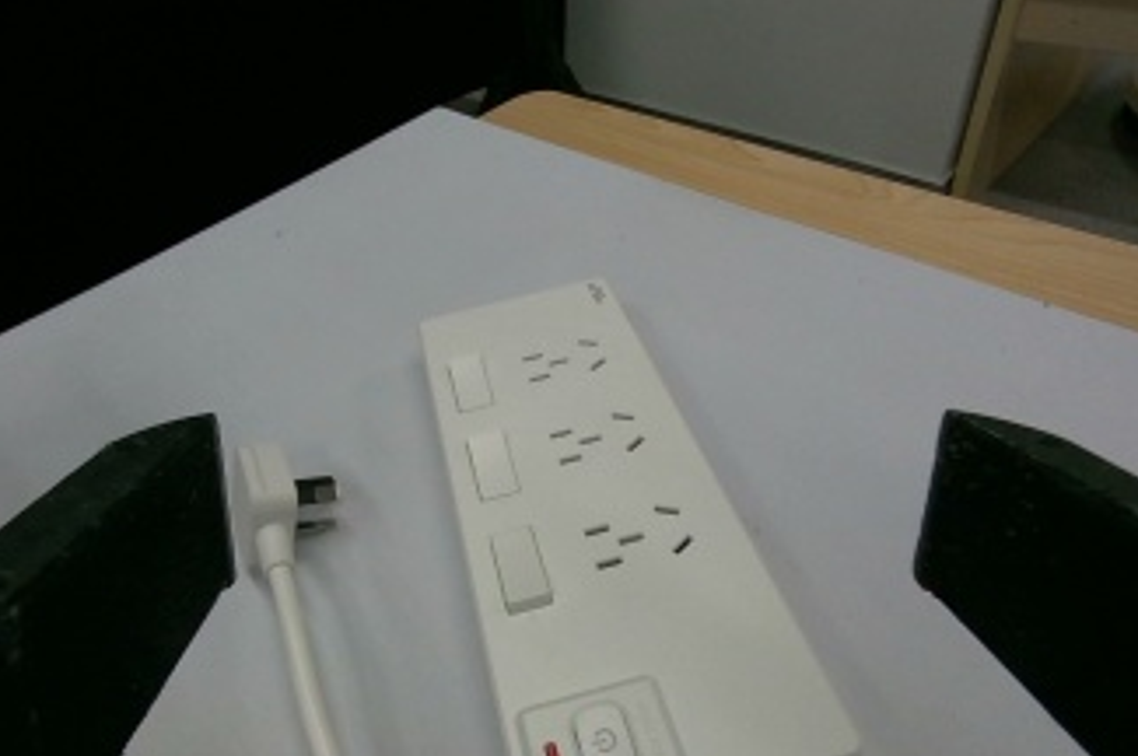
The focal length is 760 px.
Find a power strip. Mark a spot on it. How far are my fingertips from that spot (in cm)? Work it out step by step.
Where the fingertips would meet: at (566, 436), depth ≈ 11.2 cm
Power strip: at (632, 565), depth ≈ 22.7 cm
Ahead = object depth - fingertip depth = 22.7 - 11.2 = 11.5 cm
Right of the fingertips ≈ 2.9 cm
Down from the fingertips ≈ 4.5 cm
Distance = sqrt(ahead^2 + right^2 + down^2) = sqrt(11.5^2 + 2.9^2 + 4.5^2) = 12.7 cm
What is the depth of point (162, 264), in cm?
44.7
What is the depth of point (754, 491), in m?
0.27
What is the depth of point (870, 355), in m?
0.31
